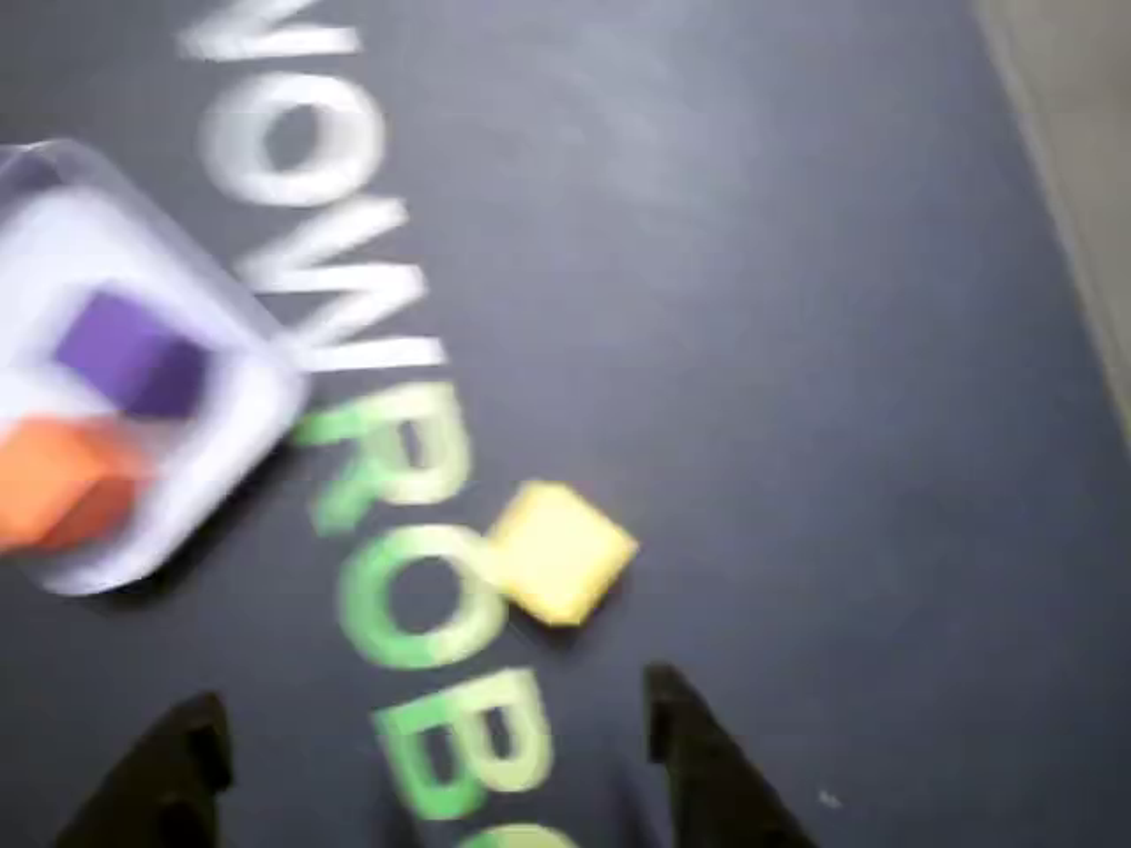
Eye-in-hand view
I'm wondering how far the tray at column 258, row 378 is from the yellow block at column 557, row 550.
a) 4.0 inches
b) 2.0 inches
a

How wide should I open the fingers to get around the purple block at column 126, row 350?
a) 0.5 inches
b) 0.3 inches
c) 0.1 inches
d) 1.0 inches
d

What's the range from the camera to the purple block at column 126, row 350?
a) 2.9 inches
b) 13.8 inches
c) 6.3 inches
c

